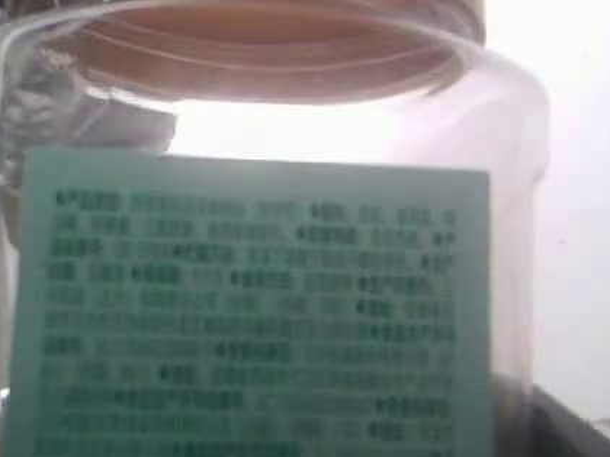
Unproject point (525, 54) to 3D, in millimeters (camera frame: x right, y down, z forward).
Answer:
(161, -129, 548)

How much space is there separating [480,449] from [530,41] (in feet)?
1.749

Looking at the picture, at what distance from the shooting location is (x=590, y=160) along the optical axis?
434 millimetres

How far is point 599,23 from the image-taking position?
57.2 cm

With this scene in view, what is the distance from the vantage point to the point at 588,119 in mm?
468

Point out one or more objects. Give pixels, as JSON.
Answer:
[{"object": "jar", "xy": [243, 344]}]

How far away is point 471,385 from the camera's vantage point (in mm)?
81

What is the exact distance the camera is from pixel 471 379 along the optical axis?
0.267 feet

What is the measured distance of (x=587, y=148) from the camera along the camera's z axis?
1.454 ft

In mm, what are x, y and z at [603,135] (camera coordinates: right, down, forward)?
(178, -56, 451)

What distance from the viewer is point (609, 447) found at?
97mm

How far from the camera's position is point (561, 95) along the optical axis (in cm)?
49.6
